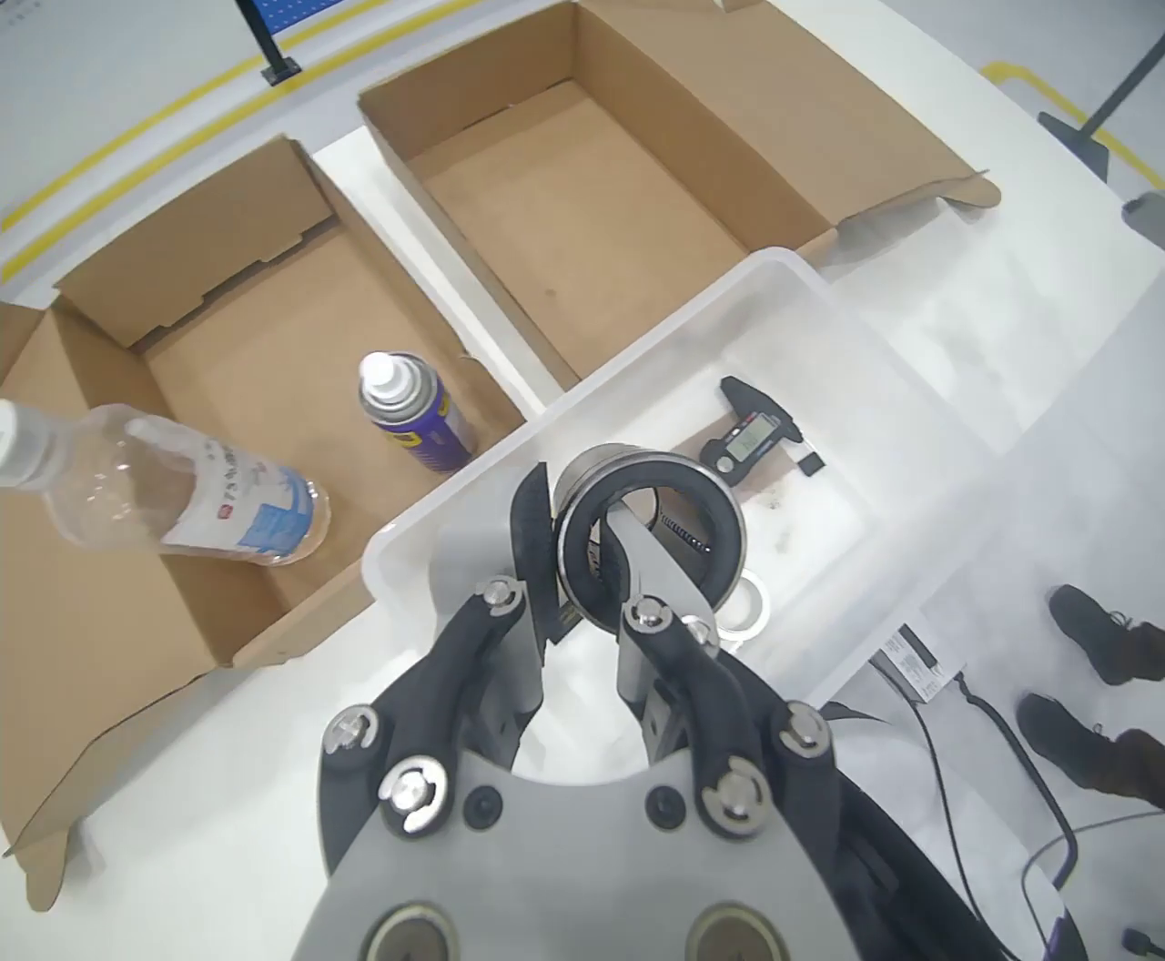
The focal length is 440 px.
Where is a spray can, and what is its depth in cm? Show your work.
Position in the image: (406, 399)
Endpoints: (384, 430), (446, 390)
Size in pixels = √((446 - 384)² + (430 - 390)²) = 74 px
Real size ≈ 3.9 cm
Distance from the camera = focal length × real size / size in pixels = 440 × 3.9 / 74 = 23.2 cm
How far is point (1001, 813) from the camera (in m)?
0.85
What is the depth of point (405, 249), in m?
0.36
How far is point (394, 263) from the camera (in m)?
0.30
